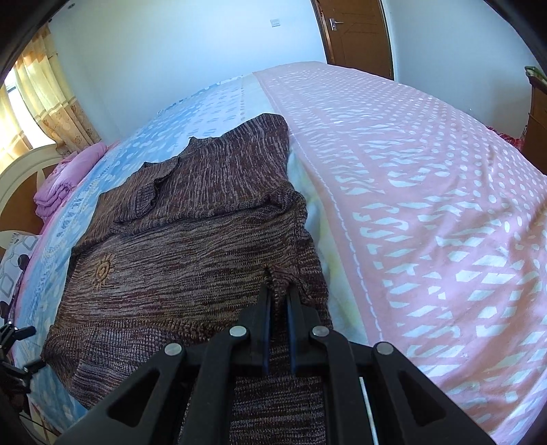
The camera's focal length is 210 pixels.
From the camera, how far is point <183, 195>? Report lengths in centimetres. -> 23.0 cm
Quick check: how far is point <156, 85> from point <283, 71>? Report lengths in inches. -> 69.3 in
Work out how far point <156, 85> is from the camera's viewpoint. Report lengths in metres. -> 1.537 m
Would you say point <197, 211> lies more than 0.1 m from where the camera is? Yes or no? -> yes
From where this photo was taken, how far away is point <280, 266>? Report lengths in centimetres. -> 13.8 cm
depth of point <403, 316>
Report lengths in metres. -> 0.103 m
